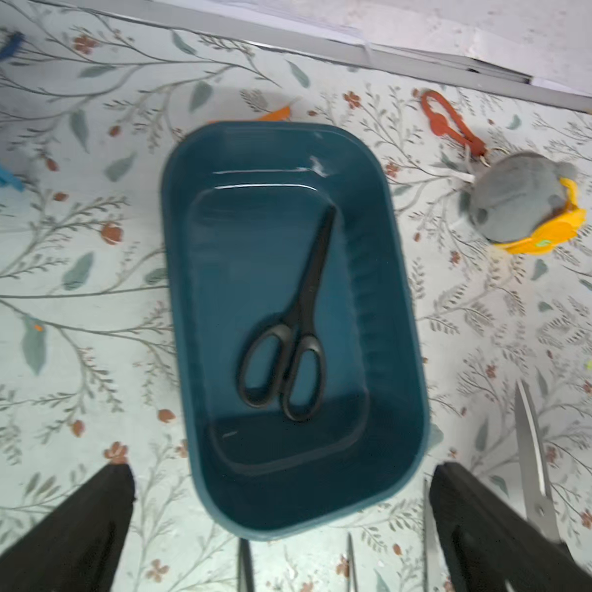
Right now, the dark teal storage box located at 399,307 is 184 millimeters from the gripper tips.
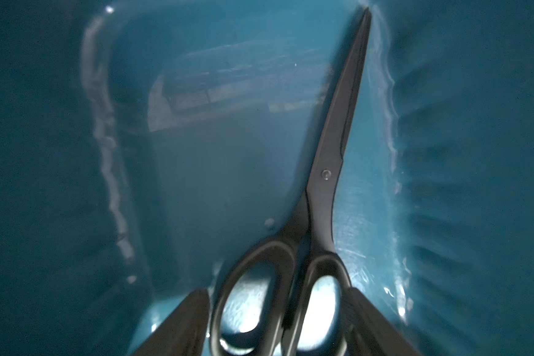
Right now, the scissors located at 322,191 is 52 millimeters from the gripper tips.
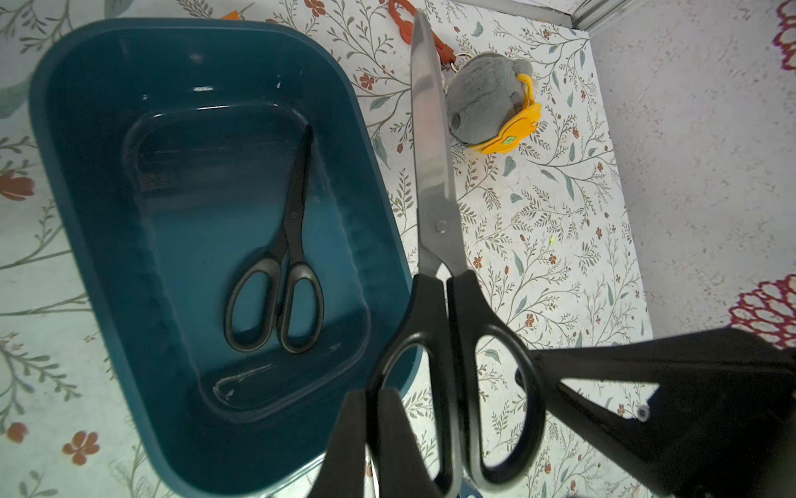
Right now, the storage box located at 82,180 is 184 millimeters from the gripper tips.
